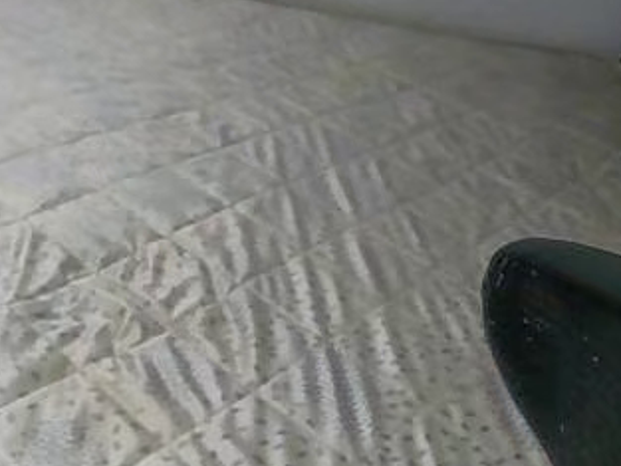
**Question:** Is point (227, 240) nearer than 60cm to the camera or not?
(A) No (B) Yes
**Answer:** A

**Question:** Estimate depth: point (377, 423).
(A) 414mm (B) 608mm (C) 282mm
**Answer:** B

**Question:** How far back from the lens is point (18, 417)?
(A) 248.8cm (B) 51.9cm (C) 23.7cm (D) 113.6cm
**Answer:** B

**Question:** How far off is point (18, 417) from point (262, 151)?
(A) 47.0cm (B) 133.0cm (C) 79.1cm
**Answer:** A

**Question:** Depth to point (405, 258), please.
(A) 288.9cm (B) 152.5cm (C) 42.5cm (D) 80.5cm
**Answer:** D

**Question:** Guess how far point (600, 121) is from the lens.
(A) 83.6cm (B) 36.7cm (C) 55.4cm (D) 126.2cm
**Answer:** D

